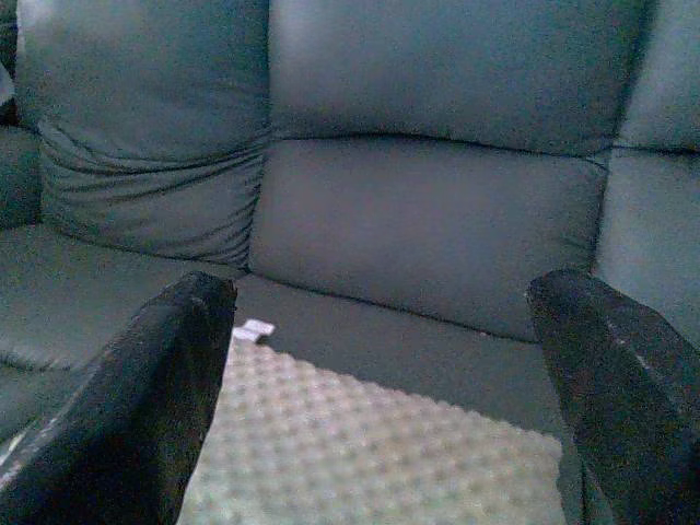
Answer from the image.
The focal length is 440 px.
The 3D distance between the spot at (494, 208) and the spot at (634, 441) comes to 23.5 in.
Of the spot at (11, 112) and the spot at (277, 331), the shallower in depth is the spot at (277, 331).
Along the camera's viewing axis, the spot at (50, 21) is 31.8 in out.
